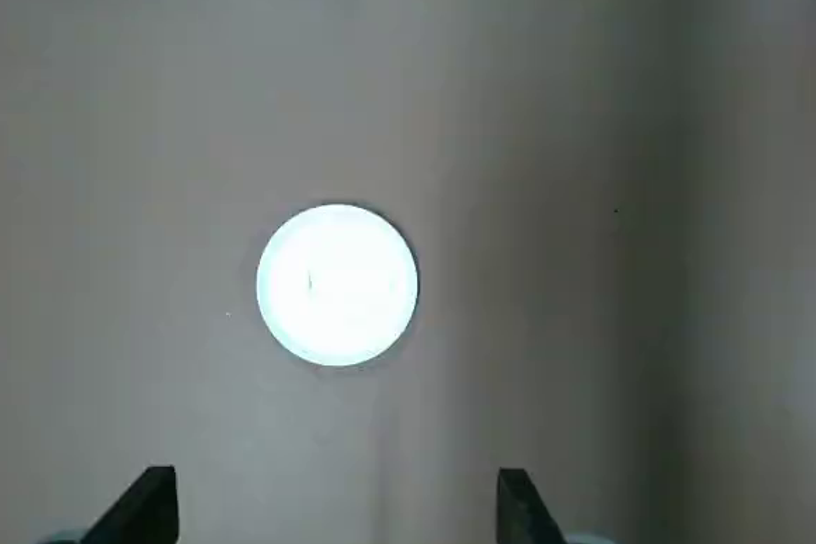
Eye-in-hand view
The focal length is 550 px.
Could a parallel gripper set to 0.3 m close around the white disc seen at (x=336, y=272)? yes
